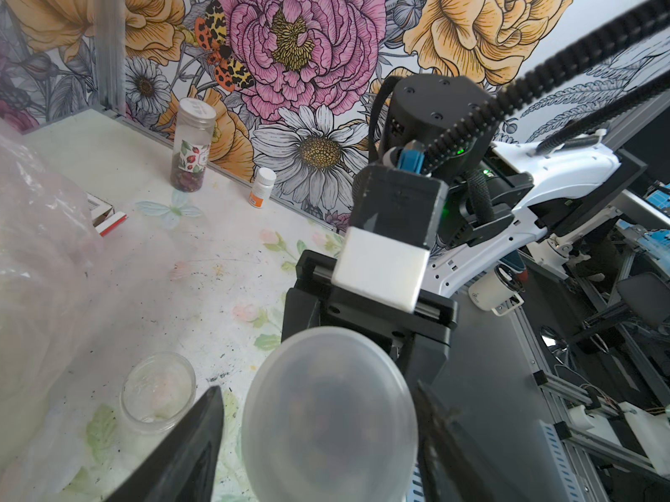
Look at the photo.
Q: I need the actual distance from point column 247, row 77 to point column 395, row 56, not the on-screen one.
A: roughly 12.7 inches
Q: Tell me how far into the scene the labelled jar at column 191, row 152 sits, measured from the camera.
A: roughly 20.7 inches
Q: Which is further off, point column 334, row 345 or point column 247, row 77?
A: point column 247, row 77
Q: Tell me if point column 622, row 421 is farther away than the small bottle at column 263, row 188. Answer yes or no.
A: yes
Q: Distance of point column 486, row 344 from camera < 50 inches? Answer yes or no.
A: yes
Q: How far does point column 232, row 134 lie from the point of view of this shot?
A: roughly 27.7 inches
